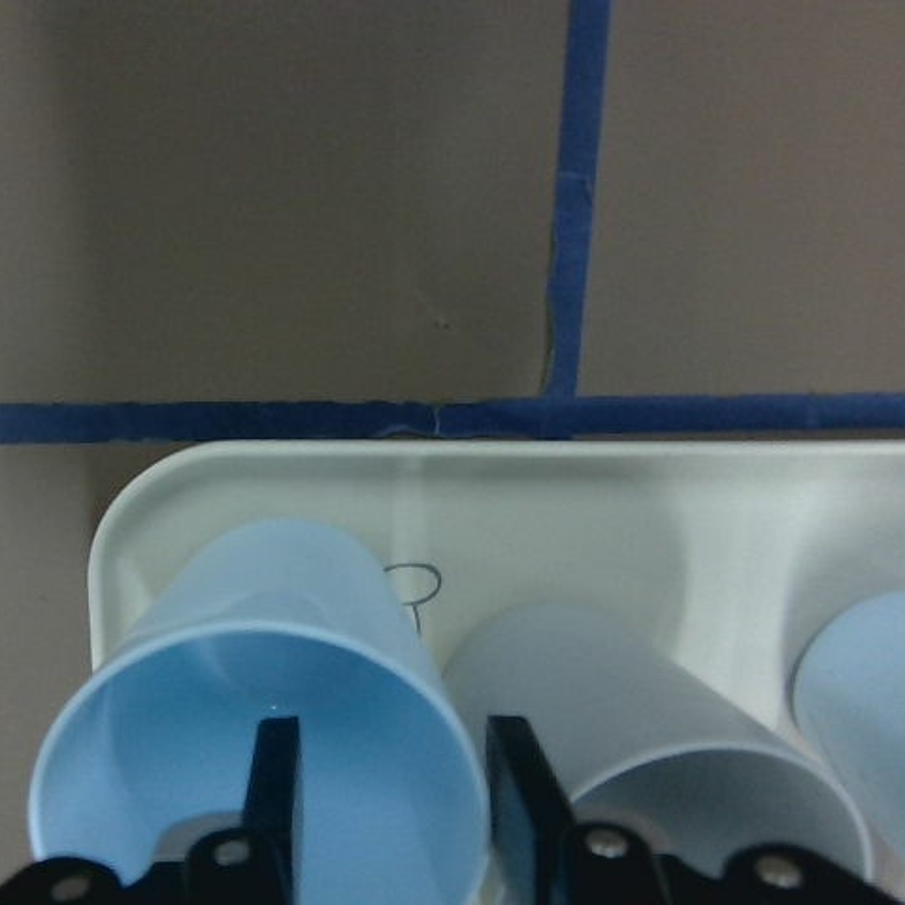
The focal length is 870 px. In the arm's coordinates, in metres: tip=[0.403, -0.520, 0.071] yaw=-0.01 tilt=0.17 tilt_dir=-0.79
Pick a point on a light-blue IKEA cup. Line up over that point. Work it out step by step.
Light-blue IKEA cup: pixel (279, 623)
Going straight down, the gripper lands at: (357, 659)
Error right in the picture ≈ -0.020 m
Error up in the picture ≈ 0.032 m
Picture right, in the arm's axes = (cos(yaw), sin(yaw)) = (cos(-0.01), sin(-0.01)) = (1.000, -0.010)
Picture up, in the arm's axes = (-sin(yaw), cos(yaw)) = (0.010, 1.000)
Move = error right · picture right + error up · picture up = -0.020 · (1.000, -0.010) + 0.032 · (0.010, 1.000) = (-0.020, 0.032) m
Goal = tip + move = (0.403, -0.520) + (-0.020, 0.032) = (0.383, -0.488) m
Distance to move = √((-0.020)² + 0.032²) = 0.038 m
Lined up to begin with (within 0.02 m)? 0.038 ≥ 0.02, so no
